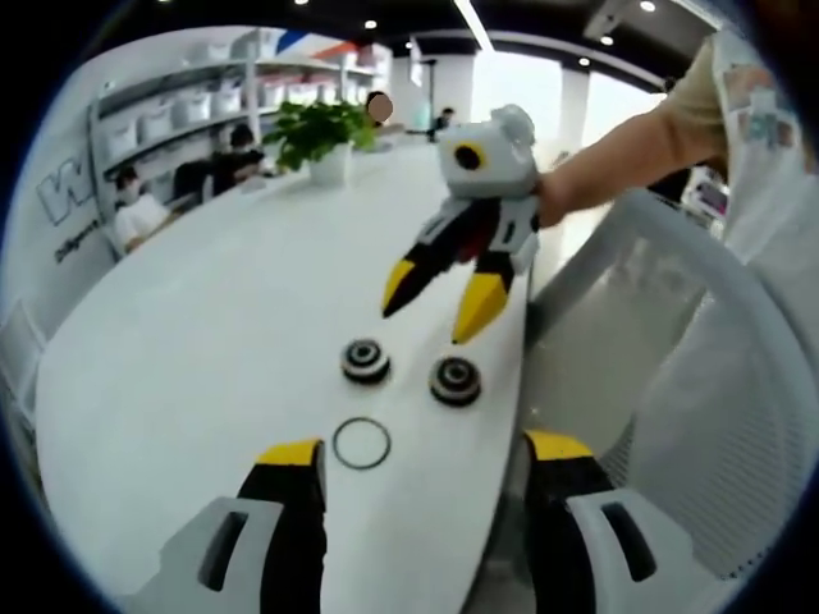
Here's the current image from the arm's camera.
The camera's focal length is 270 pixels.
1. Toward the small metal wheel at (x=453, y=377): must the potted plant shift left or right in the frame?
right
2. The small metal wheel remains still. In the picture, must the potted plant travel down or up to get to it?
down
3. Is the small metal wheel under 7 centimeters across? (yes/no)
yes
